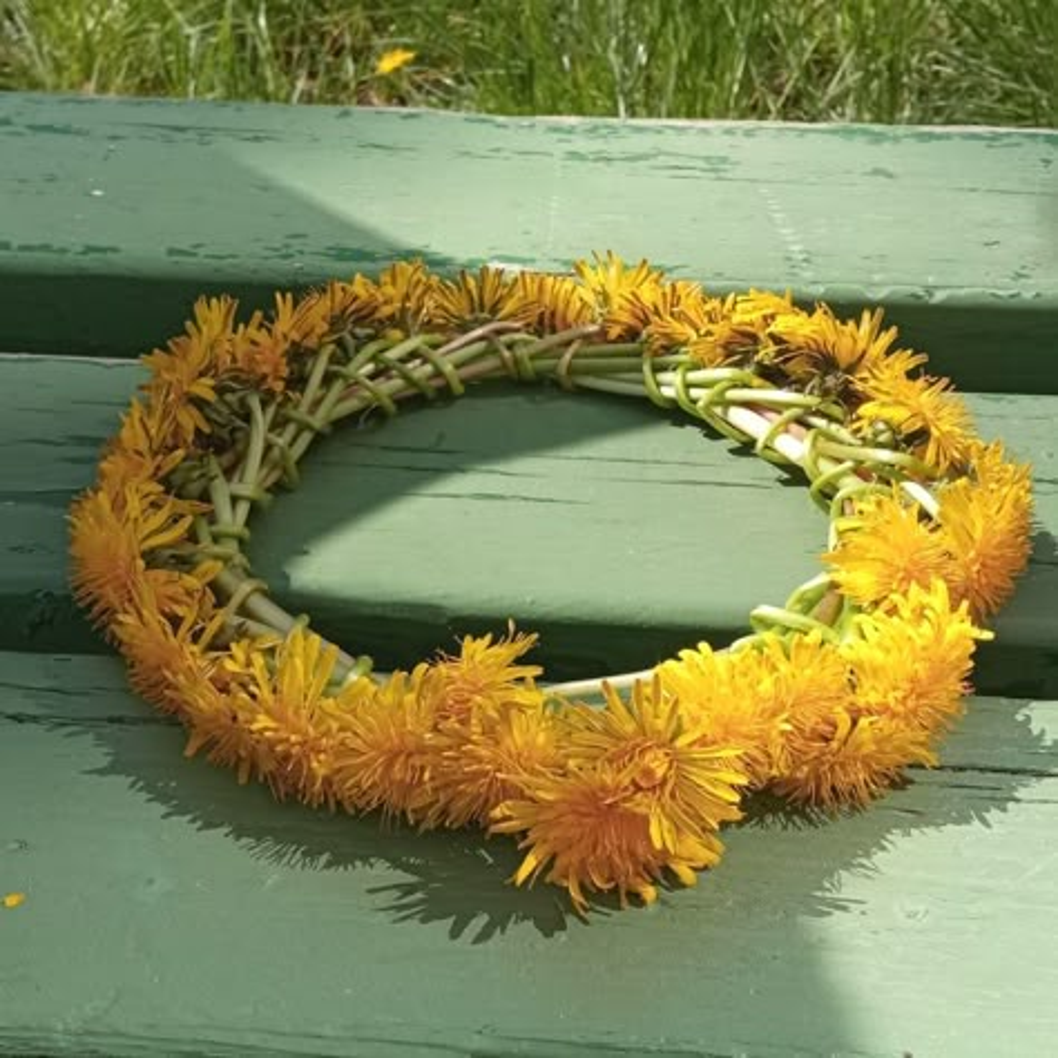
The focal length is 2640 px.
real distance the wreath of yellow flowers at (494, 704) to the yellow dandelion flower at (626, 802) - 0.039 m
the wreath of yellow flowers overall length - 0.218 m
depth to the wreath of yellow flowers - 0.567 m
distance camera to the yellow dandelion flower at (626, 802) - 0.546 m
